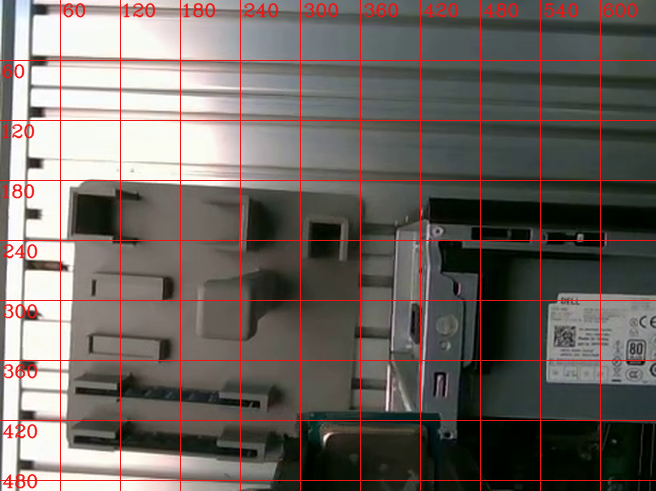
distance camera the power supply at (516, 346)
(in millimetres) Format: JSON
{"result_mm": 252}
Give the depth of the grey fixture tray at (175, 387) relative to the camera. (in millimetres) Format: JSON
{"result_mm": 412}
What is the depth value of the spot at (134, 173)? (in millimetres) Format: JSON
{"result_mm": 424}
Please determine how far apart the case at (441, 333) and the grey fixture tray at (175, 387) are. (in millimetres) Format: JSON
{"result_mm": 249}
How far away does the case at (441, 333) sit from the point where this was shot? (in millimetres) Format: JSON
{"result_mm": 240}
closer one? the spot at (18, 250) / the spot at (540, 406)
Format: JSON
{"result": "spot at (540, 406)"}
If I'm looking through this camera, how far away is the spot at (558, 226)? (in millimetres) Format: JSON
{"result_mm": 241}
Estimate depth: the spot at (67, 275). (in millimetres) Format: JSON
{"result_mm": 425}
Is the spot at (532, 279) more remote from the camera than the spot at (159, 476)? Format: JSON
{"result": false}
